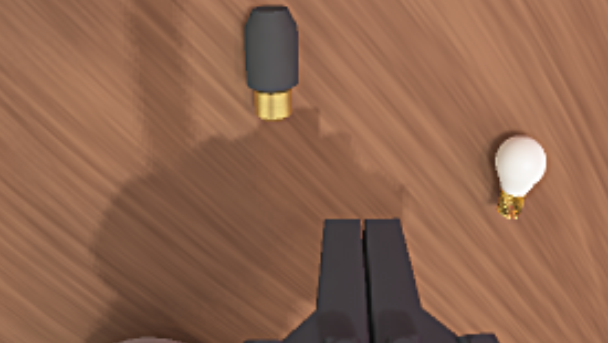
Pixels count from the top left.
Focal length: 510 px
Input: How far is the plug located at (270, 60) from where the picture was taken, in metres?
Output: 0.176m.
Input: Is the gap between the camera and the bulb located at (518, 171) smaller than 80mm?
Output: No.
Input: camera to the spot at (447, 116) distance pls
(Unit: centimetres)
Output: 21.0cm.
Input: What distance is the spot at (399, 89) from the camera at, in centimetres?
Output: 20.4cm.
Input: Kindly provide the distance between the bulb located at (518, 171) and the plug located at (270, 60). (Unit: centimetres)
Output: 11.1cm.
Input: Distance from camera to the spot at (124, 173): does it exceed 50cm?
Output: No.
